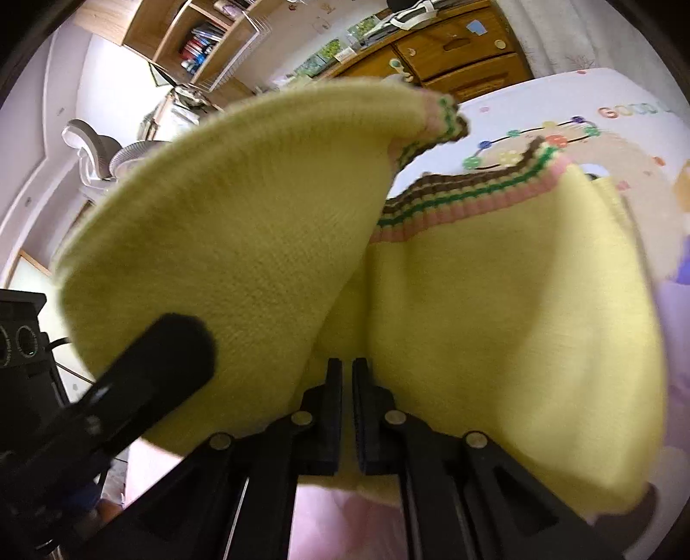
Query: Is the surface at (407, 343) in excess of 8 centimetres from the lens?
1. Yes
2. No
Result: 1
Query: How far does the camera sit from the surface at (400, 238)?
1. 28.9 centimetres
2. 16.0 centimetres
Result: 2
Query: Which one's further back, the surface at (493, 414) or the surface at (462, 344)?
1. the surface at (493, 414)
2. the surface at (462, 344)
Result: 2
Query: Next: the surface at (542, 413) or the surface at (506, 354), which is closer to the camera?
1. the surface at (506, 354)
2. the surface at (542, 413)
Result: 2
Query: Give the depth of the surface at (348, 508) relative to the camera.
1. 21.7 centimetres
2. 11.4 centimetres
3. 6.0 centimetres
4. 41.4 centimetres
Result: 2
